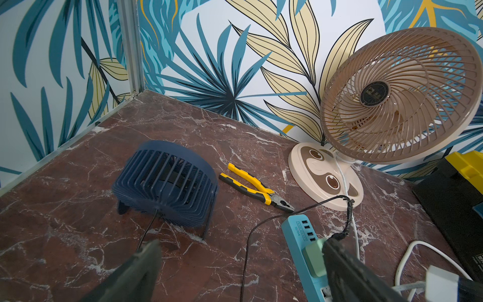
**gripper cam: up or down to line up with the beige desk fan at <401, 98>?**
up

**Is the gripper going to be short of the power strip at <299, 233> even after moving 0.08 m in the direction it points?**
yes

**Would the gripper have to move left or right to meet the small dark blue fan at <166, 180>?**
left

**is the gripper right of the power strip at <299, 233>**
no

**distance left right from fingers to the beige desk fan at <401, 98>? Report lengths in metres.**
right by 0.29

